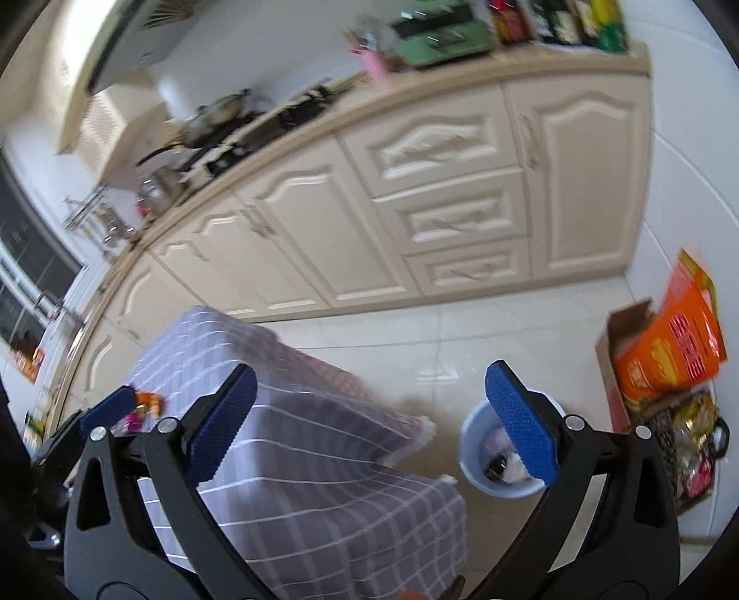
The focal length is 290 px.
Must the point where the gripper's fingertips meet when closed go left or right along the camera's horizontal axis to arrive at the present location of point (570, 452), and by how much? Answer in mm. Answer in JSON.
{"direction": "right", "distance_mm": 53}

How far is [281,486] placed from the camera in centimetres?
19.3

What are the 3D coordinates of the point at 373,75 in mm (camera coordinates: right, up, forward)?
(8, 722, 791)

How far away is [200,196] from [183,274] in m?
0.640

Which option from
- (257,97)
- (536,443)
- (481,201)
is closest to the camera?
(536,443)

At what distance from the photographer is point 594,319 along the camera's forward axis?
0.755 meters

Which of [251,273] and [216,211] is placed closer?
[216,211]

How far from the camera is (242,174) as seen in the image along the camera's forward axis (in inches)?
29.09

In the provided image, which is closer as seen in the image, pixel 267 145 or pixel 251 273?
pixel 267 145

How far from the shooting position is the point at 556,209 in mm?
643

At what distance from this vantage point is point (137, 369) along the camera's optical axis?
0.421 meters

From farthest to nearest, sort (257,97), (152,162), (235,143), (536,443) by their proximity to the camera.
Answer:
(152,162), (257,97), (235,143), (536,443)

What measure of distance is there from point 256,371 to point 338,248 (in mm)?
665

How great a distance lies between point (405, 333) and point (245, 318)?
3.110ft

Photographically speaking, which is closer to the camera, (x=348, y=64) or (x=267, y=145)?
(x=267, y=145)

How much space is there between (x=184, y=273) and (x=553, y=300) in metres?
1.663

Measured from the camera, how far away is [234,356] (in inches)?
12.38

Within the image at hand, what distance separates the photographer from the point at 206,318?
0.406 meters

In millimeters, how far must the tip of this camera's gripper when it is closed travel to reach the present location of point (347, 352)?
1054

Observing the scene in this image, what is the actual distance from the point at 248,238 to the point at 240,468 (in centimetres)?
89.9

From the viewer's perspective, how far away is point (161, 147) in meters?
0.796

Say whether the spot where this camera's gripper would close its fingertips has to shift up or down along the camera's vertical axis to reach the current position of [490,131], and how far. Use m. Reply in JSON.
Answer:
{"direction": "up", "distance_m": 0.381}

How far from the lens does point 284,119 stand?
0.883m

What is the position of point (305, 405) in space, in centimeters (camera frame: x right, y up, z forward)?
(-7.3, -13.4, 28.9)

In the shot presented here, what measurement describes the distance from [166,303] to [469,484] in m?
1.557

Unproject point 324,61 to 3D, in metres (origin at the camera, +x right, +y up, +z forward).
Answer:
(-0.190, 0.912, 0.885)

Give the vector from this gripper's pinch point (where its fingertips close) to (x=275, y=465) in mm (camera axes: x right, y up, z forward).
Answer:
(-89, -128, 82)
